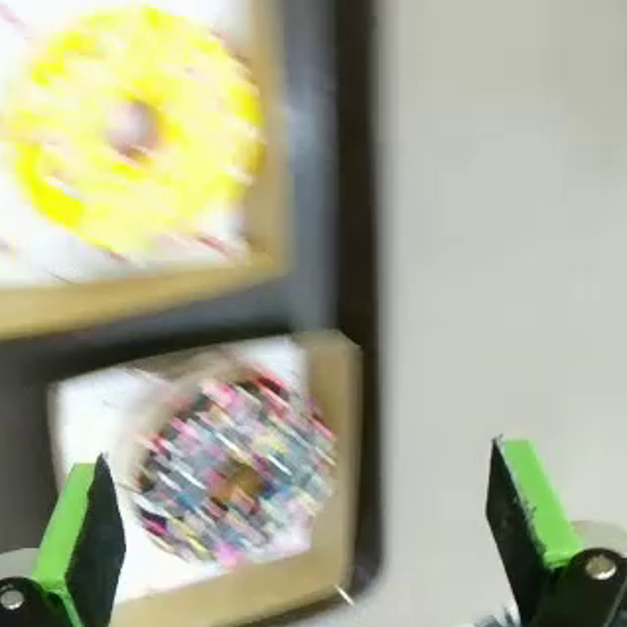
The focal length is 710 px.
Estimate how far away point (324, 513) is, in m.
0.330
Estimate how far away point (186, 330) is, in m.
0.315
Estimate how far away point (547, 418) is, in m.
0.442
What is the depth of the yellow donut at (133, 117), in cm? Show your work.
Real span ≈ 9.3 cm
Edges: (30, 198), (235, 58)
Apparent span = √((235 − 30)² + (198 − 58)²) = 248 px
Depth = focal length × real span ÷ apparent span = 710 × 9.3 ÷ 248 = 26.6 cm
